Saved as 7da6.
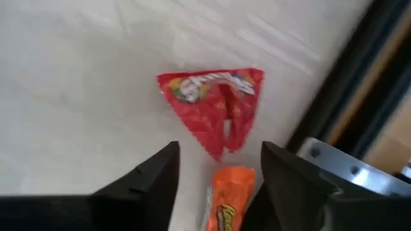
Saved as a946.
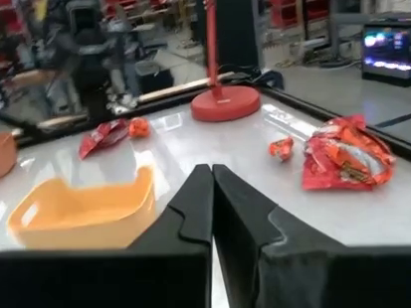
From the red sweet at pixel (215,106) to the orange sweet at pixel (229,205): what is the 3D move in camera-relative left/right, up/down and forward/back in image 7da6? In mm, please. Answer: right: 14, then down: 82, then forward: 35
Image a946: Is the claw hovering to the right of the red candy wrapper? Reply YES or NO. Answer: NO
